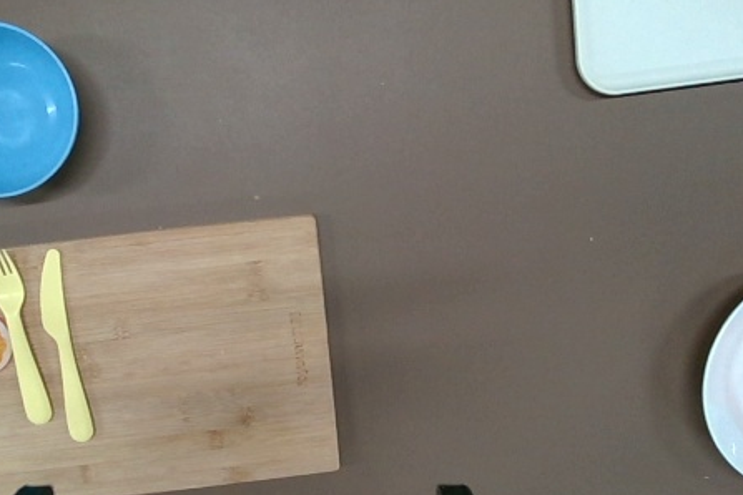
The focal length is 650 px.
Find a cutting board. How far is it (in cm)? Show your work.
Position in the image: (200, 323)
Opposite edges: (132, 235), (159, 491)
Size in the image = sqrt((159 - 132)^2 + (491 - 235)^2) = 257 px
Physical size ≈ 23.6 cm
Depth = focal length * physical size / size in the image = 650 * 23.6 / 257 = 59.7 cm
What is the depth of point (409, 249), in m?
0.581
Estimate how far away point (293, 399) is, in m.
0.581
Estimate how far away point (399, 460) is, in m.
0.607
